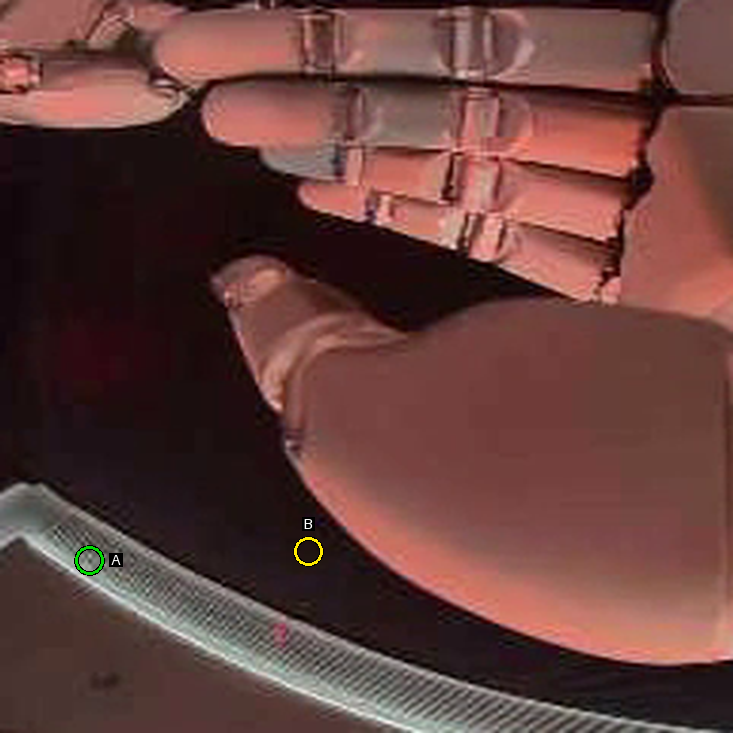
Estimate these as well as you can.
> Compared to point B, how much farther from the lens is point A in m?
0.38 m.
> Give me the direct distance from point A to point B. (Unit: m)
0.94 m.
